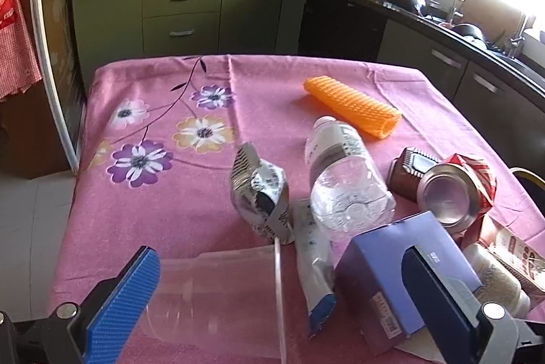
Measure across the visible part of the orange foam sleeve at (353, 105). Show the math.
Physical size ~ 14.4 cm
Edge pixels: (306, 79), (394, 129)
Apparent size = sqrt((394 - 306)**2 + (129 - 79)**2) = 101 px
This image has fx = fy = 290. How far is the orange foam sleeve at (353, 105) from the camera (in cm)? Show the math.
Distance = focal length * physical size / apparent size = 290 * 14.4 / 101 = 41.3 cm
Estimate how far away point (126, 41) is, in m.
1.377
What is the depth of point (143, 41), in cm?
142.7
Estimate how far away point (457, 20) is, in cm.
110.9
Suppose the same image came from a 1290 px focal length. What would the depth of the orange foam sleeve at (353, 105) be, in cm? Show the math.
Distance = focal length * physical size / apparent size = 1290 * 14.4 / 101 = 183.9 cm
